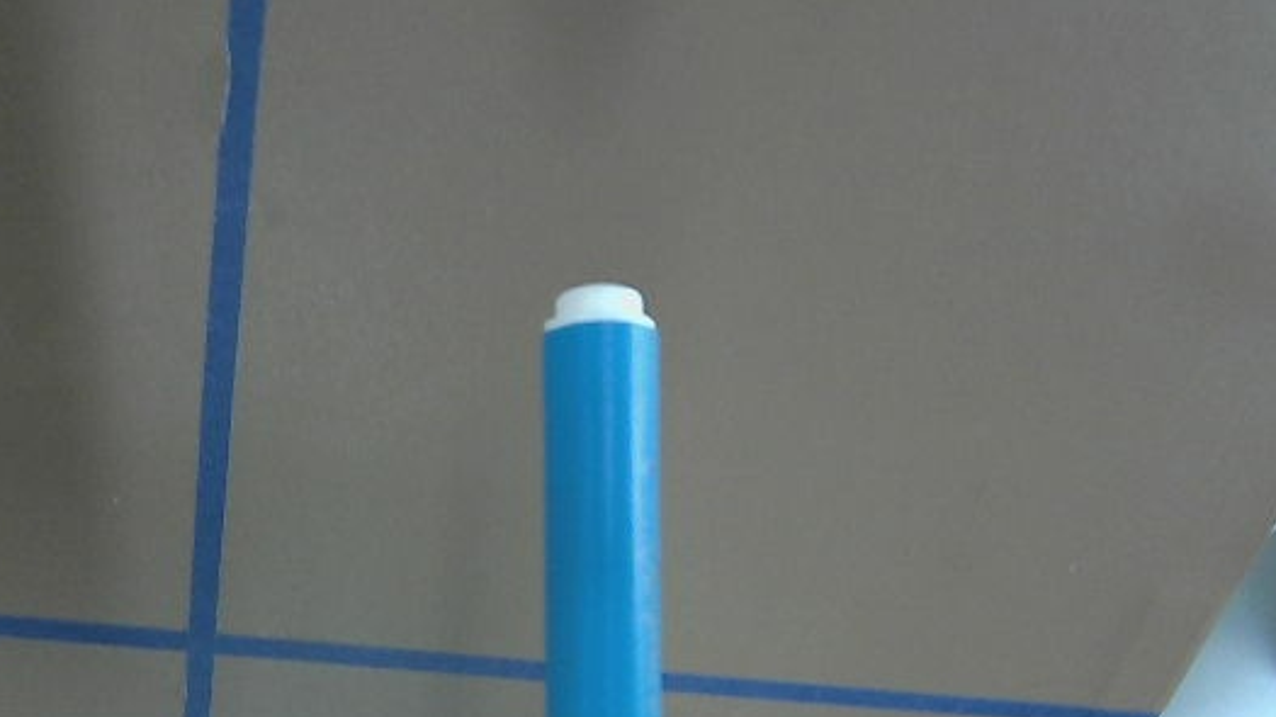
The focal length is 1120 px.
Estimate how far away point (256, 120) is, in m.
0.337
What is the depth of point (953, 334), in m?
0.392
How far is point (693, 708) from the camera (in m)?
0.465
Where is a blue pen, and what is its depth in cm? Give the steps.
Pixel: (599, 339)
Edge pixels: (549, 673), (660, 673)
Span in the image = 660 − 549 = 111 px
Physical span ≈ 1.4 cm
Depth = focal length × physical span ÷ span in the image = 1120 × 1.4 ÷ 111 = 14.1 cm
